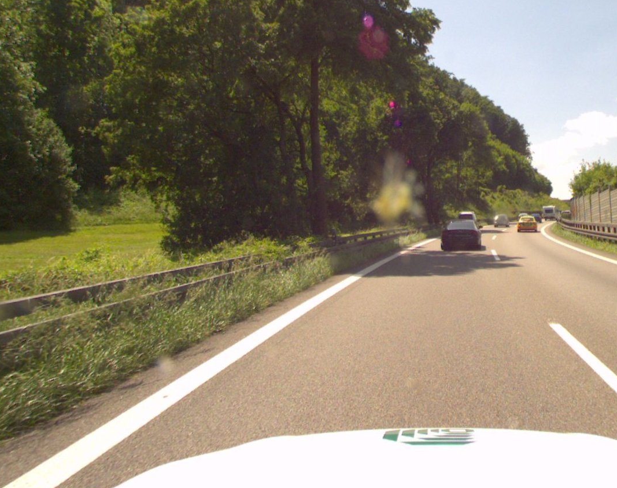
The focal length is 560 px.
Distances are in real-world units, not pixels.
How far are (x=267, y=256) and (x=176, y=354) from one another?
5853 millimetres

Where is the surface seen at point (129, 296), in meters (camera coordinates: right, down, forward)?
(-2.12, 0.63, 7.61)

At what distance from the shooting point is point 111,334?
609 cm

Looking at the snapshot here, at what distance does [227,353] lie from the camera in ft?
22.0

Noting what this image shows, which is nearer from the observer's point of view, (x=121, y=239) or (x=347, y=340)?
(x=347, y=340)

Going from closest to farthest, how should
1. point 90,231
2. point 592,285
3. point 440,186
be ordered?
point 592,285
point 90,231
point 440,186

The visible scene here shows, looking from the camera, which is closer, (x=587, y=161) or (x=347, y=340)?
(x=347, y=340)

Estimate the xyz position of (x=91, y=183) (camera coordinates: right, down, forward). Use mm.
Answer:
(-21535, -6337, 63630)

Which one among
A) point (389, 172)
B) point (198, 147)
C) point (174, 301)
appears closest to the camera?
point (174, 301)

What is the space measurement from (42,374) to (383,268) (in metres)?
12.5

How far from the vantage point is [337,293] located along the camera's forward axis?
11.7 metres

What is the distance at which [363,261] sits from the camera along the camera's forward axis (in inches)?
766

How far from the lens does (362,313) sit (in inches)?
359

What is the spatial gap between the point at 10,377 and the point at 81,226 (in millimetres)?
43412

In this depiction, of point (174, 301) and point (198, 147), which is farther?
point (198, 147)

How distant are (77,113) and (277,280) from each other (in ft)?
191

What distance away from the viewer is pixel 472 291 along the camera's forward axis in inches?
436

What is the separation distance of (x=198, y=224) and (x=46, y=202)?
25.0m

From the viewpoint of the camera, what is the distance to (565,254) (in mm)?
20743

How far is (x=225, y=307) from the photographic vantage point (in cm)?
859

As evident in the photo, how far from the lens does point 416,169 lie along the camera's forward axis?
64964mm

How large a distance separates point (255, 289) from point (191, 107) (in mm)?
14638

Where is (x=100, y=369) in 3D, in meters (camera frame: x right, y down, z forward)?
(-1.84, 1.14, 5.79)
